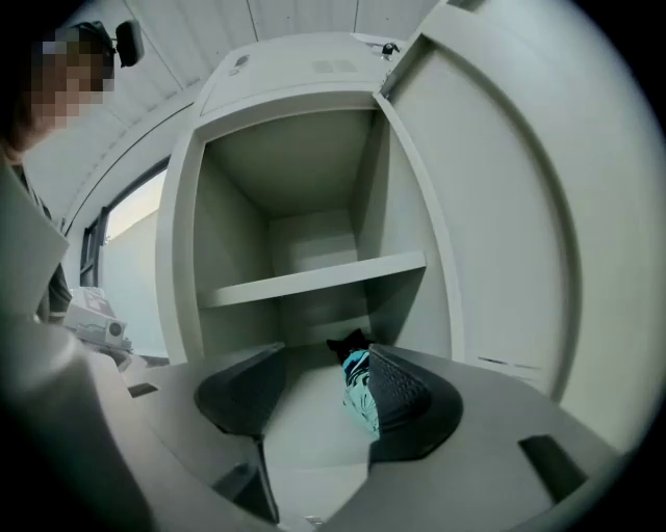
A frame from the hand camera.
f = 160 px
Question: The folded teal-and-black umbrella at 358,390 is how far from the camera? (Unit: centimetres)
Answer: Approximately 15.3 centimetres

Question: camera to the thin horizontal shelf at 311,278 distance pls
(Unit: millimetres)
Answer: Approximately 169 millimetres

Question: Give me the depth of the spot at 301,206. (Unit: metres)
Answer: Approximately 0.477 metres

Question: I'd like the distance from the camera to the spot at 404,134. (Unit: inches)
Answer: Approximately 5.2 inches

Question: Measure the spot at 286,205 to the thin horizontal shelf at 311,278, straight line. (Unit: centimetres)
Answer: Approximately 36.4 centimetres

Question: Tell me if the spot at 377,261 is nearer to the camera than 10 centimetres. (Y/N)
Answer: N

